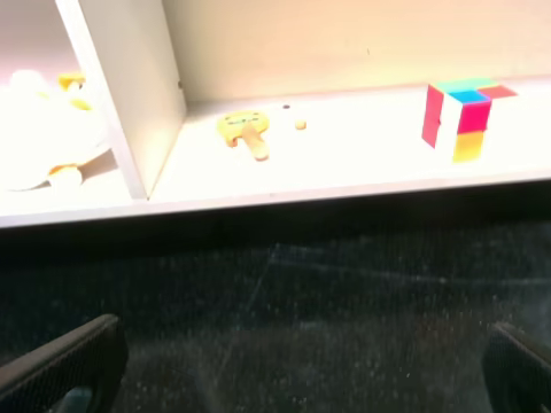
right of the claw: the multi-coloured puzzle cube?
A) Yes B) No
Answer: A)
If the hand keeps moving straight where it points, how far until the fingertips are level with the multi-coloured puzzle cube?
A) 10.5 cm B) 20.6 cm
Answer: B)
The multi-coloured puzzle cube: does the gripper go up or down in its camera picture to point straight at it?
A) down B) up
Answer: B)
